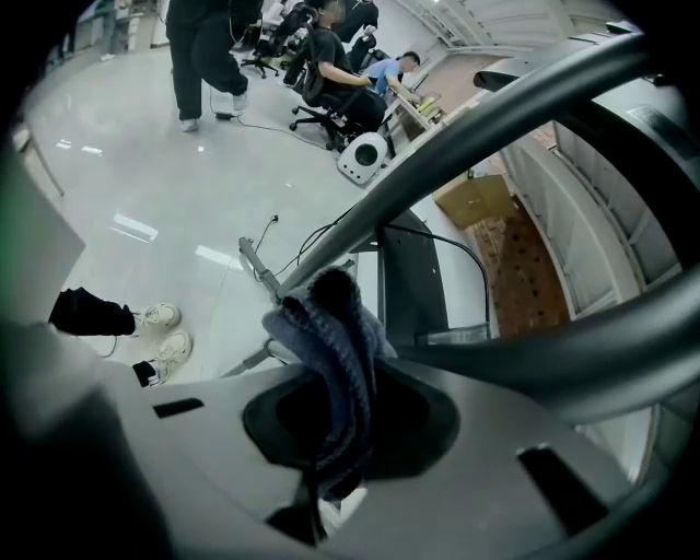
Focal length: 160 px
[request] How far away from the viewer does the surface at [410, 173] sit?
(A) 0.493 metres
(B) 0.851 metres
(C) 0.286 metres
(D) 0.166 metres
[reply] D
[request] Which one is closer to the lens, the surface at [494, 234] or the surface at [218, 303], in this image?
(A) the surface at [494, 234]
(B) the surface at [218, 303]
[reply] B
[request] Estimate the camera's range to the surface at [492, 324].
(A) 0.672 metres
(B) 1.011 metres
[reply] A
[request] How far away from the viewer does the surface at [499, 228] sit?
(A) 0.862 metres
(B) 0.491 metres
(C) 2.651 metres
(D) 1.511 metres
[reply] A
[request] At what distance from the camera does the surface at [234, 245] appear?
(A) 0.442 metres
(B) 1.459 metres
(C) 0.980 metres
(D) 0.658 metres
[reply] D
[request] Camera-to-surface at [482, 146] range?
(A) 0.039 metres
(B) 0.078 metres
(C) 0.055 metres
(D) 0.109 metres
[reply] D
